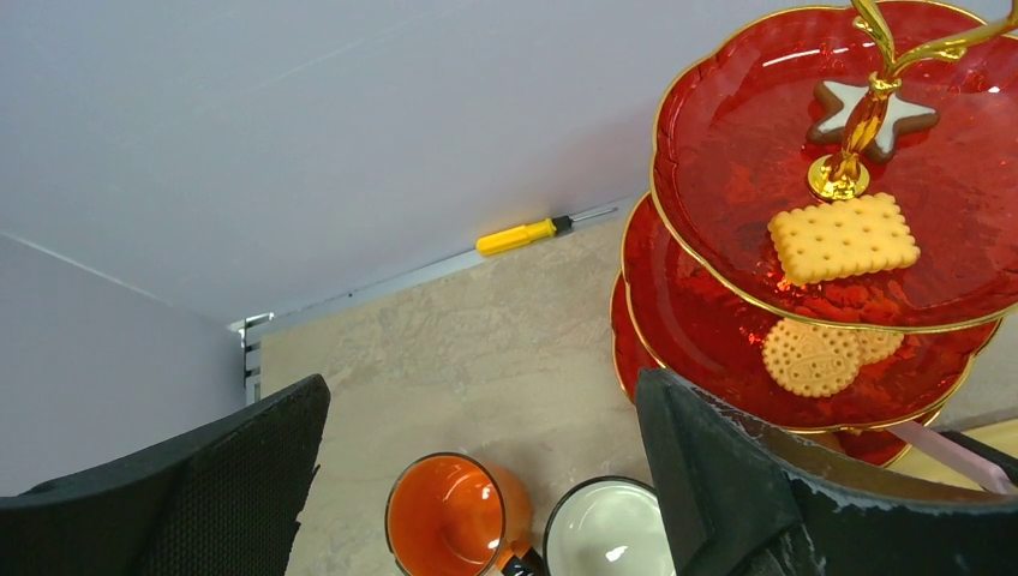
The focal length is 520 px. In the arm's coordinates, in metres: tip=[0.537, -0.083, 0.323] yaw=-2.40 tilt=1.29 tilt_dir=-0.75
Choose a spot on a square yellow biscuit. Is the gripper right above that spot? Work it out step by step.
Square yellow biscuit: pixel (846, 239)
Going straight down, the gripper lands at: (610, 483)
Gap right in the picture ≈ 0.124 m
Gap up in the picture ≈ 0.063 m
Picture right, in the arm's axes = (cos(yaw), sin(yaw)) = (cos(-2.40), sin(-2.40)) = (-0.737, -0.675)
Picture up, in the arm's axes = (-sin(yaw), cos(yaw)) = (0.675, -0.737)
Move = gap right · picture right + gap up · picture up = 0.124 · (-0.737, -0.675) + 0.063 · (0.675, -0.737) = (-0.049, -0.130) m
Goal = tip + move = (0.537, -0.083) + (-0.049, -0.130) = (0.488, -0.213) m
Length of the move = √((-0.049)² + (-0.130)²) = 0.139 m
Lined up (within 0.02 m)? 0.139 ≥ 0.02, so no
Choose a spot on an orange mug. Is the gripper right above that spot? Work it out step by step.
Orange mug: pixel (457, 510)
Going straight down, the gripper lands at: (610, 483)
Gap right in the picture ≈ -0.127 m
Gap up in the picture ≈ -0.018 m
Picture right, in the arm's axes = (cos(yaw), sin(yaw)) = (cos(-2.40), sin(-2.40)) = (-0.737, -0.675)
Picture up, in the arm's axes = (-sin(yaw), cos(yaw)) = (0.675, -0.737)
Move = gap right · picture right + gap up · picture up = -0.127 · (-0.737, -0.675) + (-0.018) · (0.675, -0.737) = (0.081, 0.099) m
Goal = tip + move = (0.537, -0.083) + (0.081, 0.099) = (0.618, 0.016) m
Length of the move = √(0.081² + 0.099²) = 0.128 m
Lined up (within 0.02 m)? 0.128 ≥ 0.02, so no
